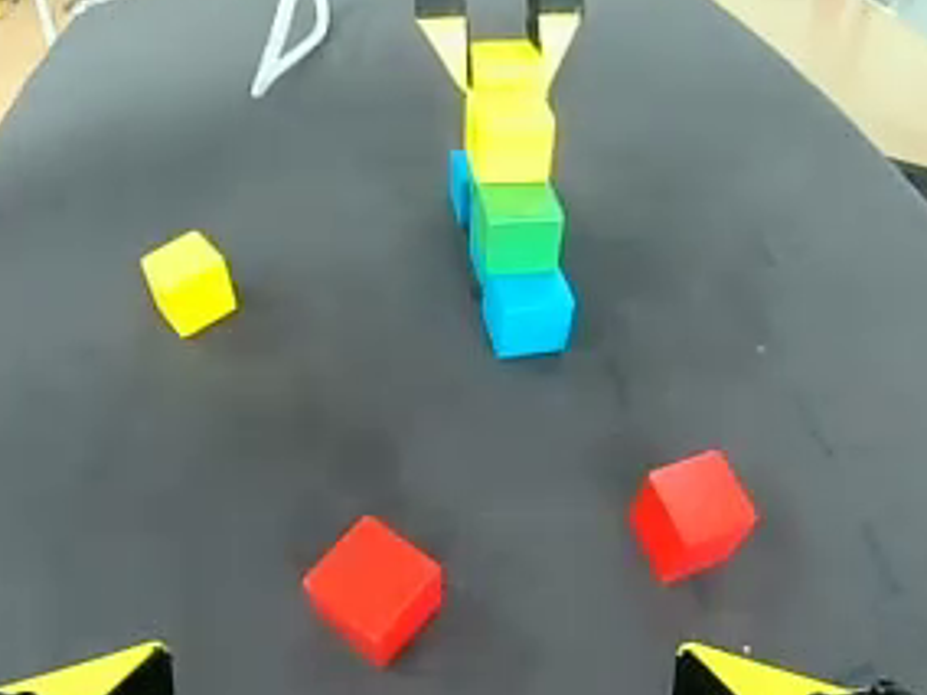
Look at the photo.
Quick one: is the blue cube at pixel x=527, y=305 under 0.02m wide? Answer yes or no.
No.
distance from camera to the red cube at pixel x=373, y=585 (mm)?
198mm.
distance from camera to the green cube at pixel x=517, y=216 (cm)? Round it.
26cm.
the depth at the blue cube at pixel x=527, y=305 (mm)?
271mm.
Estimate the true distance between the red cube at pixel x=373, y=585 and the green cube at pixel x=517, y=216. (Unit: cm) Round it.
15cm.
